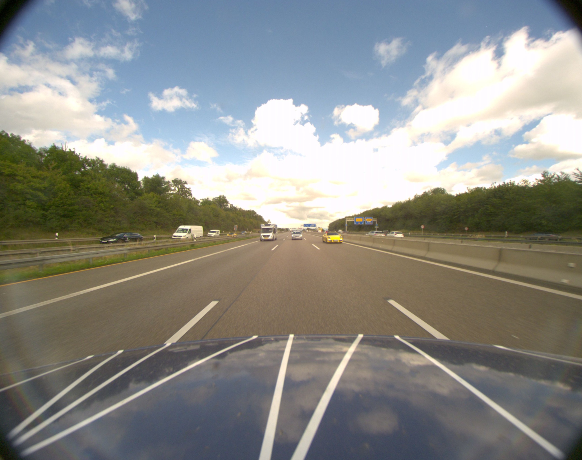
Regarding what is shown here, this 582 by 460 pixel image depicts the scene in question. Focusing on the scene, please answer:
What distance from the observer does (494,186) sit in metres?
53.1

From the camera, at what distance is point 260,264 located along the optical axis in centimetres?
1043

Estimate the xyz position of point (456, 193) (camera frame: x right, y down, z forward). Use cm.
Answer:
(5493, -1279, 6814)

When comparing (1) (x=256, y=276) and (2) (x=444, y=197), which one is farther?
(2) (x=444, y=197)

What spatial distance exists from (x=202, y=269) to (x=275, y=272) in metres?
3.39

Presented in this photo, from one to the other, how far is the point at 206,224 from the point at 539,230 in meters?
77.1

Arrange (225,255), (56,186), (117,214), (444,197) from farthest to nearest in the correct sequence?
(444,197) > (117,214) > (56,186) > (225,255)

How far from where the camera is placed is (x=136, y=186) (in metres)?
40.5

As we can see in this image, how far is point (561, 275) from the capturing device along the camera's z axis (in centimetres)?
510

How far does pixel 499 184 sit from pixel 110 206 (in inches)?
3416

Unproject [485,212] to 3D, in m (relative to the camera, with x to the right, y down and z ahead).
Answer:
(50.09, -5.15, 53.05)

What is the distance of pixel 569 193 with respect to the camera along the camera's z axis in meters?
35.1

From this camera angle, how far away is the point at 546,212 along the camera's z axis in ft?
132

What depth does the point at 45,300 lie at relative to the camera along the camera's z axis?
5.38m

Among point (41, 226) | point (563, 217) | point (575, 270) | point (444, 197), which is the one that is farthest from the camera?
point (444, 197)

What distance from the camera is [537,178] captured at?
4265 centimetres

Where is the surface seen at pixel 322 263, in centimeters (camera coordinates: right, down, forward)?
(148, 155, 1008)

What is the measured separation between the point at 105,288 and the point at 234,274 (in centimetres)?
392

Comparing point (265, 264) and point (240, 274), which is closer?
point (240, 274)

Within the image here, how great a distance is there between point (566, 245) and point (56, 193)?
54.5 meters

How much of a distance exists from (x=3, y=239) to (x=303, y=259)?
26218mm

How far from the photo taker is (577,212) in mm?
36158

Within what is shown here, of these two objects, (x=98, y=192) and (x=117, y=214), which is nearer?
(x=98, y=192)
